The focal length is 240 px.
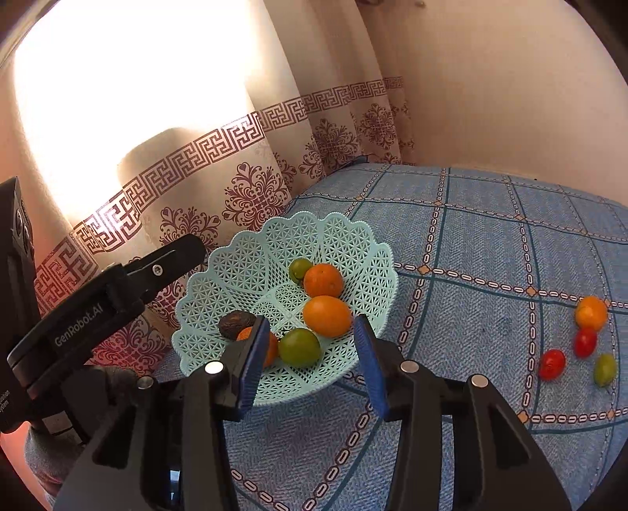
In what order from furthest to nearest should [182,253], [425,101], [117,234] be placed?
[425,101], [117,234], [182,253]

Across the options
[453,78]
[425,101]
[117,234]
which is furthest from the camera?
[425,101]

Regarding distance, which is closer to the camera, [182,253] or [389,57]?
[182,253]

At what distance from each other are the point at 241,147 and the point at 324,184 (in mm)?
173

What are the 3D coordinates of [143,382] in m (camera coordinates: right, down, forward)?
(-0.058, 0.043, 0.061)

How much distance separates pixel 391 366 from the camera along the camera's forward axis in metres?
0.076

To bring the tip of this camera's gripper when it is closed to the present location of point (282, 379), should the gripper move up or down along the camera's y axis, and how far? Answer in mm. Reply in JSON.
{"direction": "down", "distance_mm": 63}

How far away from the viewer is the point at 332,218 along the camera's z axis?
0.264 metres

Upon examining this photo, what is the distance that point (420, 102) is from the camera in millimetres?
778

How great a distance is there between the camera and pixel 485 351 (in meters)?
0.153

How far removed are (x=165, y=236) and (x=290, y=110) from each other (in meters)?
0.313

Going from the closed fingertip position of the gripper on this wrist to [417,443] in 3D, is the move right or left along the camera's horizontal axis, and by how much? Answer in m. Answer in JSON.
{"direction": "right", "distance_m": 0.025}

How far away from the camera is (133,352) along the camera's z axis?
20.6 centimetres

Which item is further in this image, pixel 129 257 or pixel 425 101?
pixel 425 101

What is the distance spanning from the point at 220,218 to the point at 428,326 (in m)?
0.363

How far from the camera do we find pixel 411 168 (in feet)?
1.429

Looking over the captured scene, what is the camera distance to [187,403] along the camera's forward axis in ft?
0.182

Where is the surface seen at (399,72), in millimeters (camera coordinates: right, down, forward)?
(351, -745, 708)

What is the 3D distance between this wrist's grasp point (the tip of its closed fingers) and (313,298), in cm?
8.4

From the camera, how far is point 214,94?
0.940 feet

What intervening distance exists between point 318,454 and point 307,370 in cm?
7.3

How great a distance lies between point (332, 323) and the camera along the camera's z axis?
0.195 metres

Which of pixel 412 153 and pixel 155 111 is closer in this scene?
pixel 155 111

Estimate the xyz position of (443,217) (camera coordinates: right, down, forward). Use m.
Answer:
(0.173, -0.054, 0.281)

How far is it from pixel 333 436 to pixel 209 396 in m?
0.134

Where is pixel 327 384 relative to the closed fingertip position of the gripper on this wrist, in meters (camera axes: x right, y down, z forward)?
(0.008, 0.037, -0.001)

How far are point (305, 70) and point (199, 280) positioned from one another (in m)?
0.479
